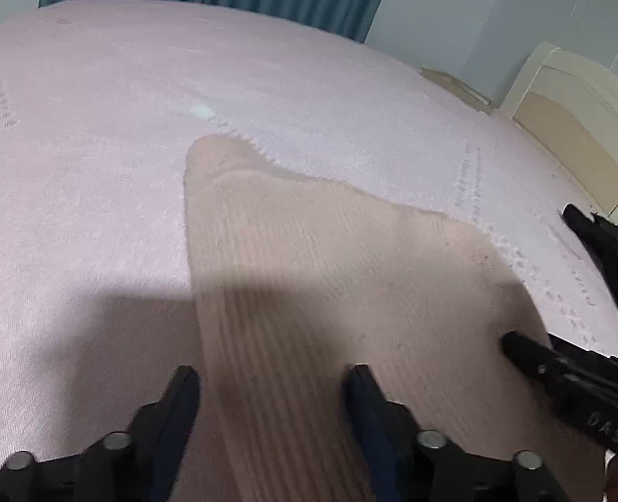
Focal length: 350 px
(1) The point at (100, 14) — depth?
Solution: 67.1 cm
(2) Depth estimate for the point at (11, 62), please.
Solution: 34.7 cm
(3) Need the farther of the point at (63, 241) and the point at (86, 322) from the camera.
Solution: the point at (63, 241)
